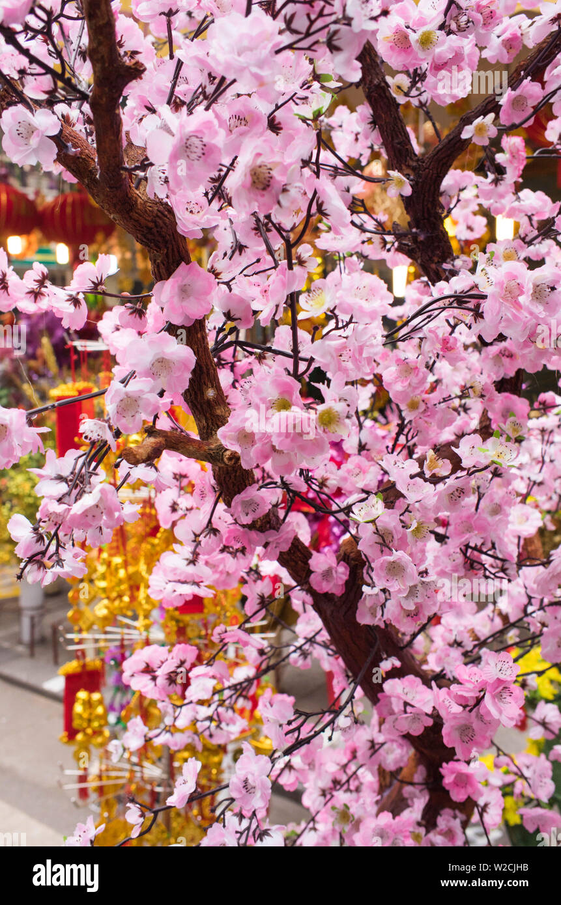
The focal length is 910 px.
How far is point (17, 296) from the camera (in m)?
0.880
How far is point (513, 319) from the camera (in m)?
0.855
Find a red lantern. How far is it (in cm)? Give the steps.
Position in the image: (78, 683)
Edges: (62, 740), (87, 660)
Apparent span = sqrt((87 - 62)**2 + (740 - 660)**2) = 84 px
Real span ~ 15.0 cm
Depth = focal length * real span / apparent span = 910 * 15.0 / 84 = 162.5 cm
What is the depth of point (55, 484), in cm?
81.1
